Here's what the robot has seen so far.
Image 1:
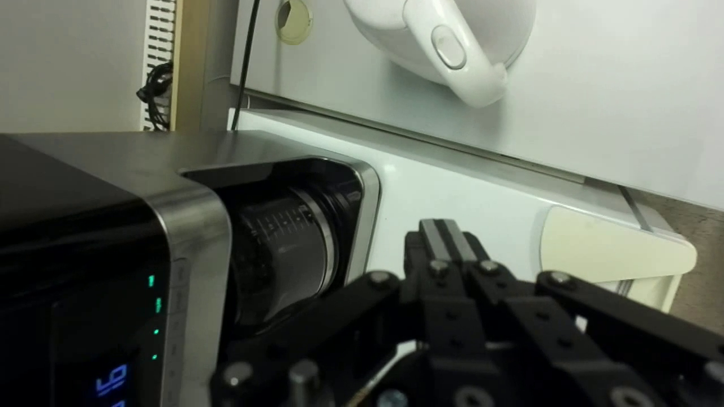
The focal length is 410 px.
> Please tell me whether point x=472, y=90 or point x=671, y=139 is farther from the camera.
Point x=671, y=139.
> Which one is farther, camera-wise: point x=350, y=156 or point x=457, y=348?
Point x=350, y=156.
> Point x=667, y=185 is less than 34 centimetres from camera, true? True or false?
False.
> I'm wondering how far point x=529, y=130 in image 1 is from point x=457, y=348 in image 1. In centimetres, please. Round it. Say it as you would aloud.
Forty-eight centimetres.
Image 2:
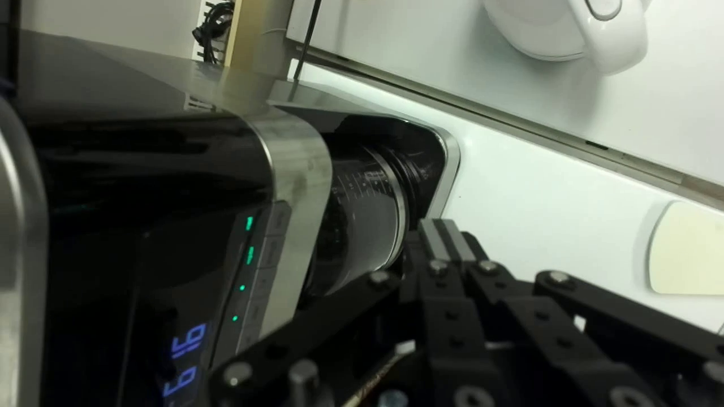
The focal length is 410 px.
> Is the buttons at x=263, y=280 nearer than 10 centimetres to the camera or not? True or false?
False.
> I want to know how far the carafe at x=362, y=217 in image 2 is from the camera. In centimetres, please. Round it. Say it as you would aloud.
Thirty-two centimetres.
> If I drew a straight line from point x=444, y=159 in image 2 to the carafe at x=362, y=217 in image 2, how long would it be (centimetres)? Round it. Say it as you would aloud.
Ten centimetres.
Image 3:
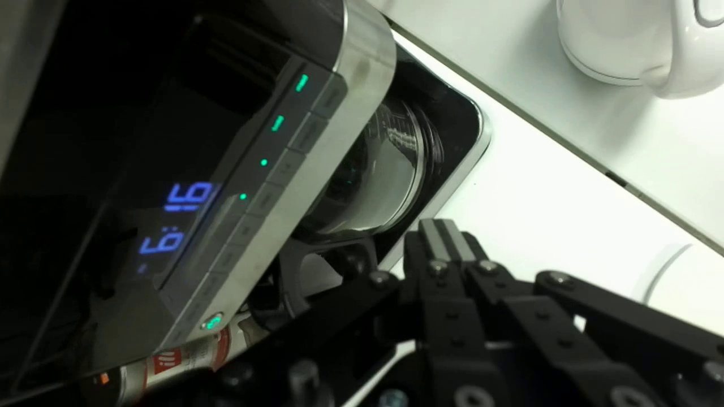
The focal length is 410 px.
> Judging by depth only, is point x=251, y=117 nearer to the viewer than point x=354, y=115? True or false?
True.
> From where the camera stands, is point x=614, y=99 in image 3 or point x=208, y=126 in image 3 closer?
Point x=208, y=126 in image 3.
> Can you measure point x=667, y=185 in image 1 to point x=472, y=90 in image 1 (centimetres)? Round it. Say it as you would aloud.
Twenty-nine centimetres.
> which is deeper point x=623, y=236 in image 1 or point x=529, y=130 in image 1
Point x=529, y=130 in image 1.
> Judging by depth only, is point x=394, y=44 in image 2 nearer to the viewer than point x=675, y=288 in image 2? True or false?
False.
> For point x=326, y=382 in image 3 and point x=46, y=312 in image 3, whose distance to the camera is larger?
Point x=46, y=312 in image 3.
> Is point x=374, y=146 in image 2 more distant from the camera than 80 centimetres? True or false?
False.
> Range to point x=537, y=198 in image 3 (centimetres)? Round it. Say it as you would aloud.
Thirty-seven centimetres.
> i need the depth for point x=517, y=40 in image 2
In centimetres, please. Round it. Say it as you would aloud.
Forty-five centimetres.
